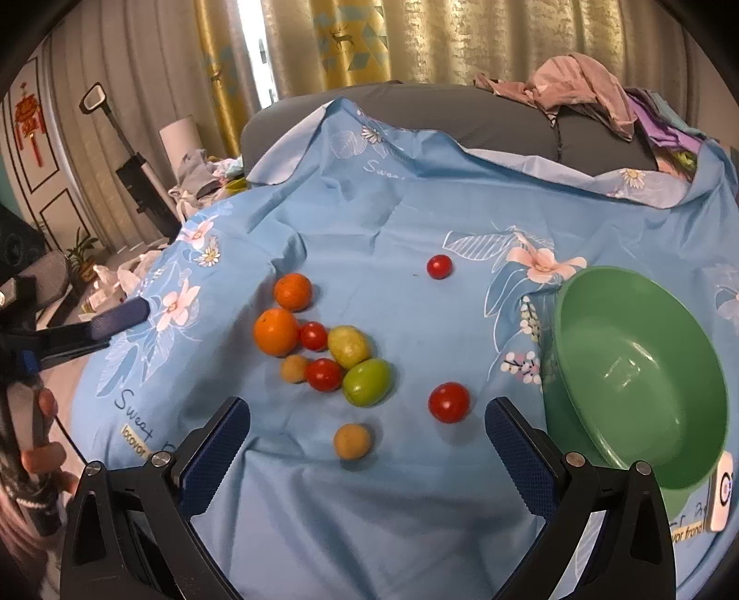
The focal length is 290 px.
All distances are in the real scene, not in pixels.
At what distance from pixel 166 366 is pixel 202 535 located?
0.614 feet

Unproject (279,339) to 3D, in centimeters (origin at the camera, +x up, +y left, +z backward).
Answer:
(-2.0, 7.5, -23.4)

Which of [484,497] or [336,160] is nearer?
[484,497]

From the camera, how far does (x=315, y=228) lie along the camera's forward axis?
1.155 ft

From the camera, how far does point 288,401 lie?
0.722 ft

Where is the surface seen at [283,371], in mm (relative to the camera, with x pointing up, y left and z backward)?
(-46, 69, -224)

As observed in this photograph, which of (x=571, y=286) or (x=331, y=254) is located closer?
(x=571, y=286)

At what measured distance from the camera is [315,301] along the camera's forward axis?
0.297 m

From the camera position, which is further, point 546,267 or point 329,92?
point 329,92

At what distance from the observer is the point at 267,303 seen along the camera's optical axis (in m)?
0.283

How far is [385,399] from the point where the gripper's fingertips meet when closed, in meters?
0.089

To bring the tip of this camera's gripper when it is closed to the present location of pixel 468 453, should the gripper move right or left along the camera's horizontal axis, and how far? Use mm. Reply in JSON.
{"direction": "right", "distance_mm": 67}

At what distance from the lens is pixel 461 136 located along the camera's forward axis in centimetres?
44.2

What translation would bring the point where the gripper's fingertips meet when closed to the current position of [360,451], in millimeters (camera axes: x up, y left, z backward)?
(-53, 6, -45)

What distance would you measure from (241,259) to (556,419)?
0.381 meters

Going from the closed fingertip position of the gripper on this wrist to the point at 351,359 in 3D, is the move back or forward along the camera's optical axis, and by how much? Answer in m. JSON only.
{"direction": "forward", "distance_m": 0.089}

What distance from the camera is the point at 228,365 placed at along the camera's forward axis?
234 mm

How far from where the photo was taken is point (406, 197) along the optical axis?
43.0 centimetres

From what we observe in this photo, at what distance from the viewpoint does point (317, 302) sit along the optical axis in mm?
296

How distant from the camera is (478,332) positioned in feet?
0.800

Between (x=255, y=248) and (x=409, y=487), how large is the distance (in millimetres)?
328

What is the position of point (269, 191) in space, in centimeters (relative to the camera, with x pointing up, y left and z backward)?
(23.5, 18.4, -47.7)

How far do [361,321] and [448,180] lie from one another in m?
0.362

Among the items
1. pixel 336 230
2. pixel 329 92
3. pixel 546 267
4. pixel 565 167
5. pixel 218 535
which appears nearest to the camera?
pixel 218 535

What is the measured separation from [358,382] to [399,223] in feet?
0.729

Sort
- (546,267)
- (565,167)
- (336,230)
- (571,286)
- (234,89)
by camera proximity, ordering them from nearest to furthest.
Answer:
(571,286) → (546,267) → (336,230) → (565,167) → (234,89)

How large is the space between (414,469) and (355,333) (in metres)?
0.113
